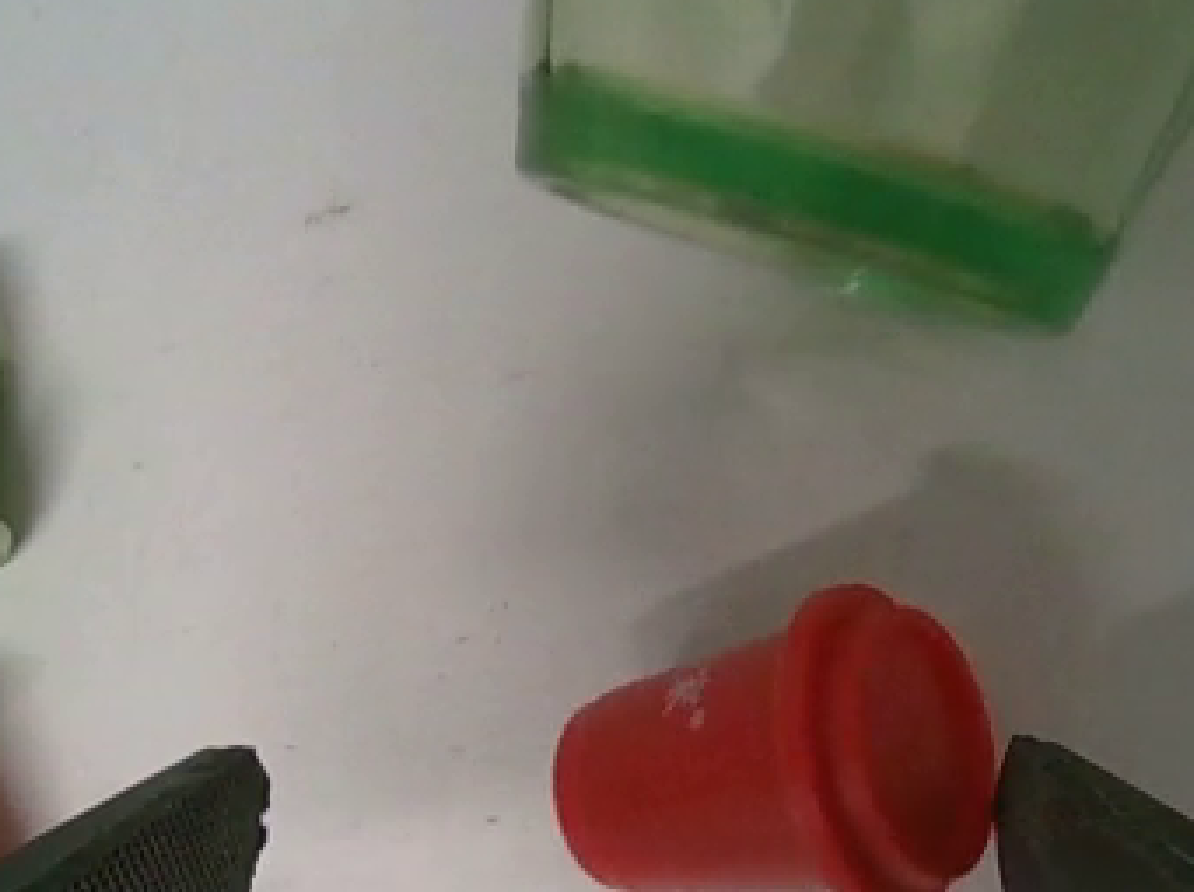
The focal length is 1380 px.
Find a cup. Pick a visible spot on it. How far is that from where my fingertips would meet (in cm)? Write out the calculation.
Where the fingertips would meet: at (577, 787), depth ≈ 14.9 cm
Cup: at (810, 760), depth ≈ 12.9 cm
Forward = object depth - fingertip depth = 12.9 - 14.9 = -2.0 cm
Right of the fingertips ≈ 2.3 cm
Down from the fingertips ≈ -0.5 cm
Total distance = √(forward² + right² + down²) = √((-2.0)² + 2.3² + (-0.5)²) = 3.1 cm
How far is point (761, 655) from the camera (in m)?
0.139
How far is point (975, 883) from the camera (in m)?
0.162
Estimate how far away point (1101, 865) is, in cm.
11.8
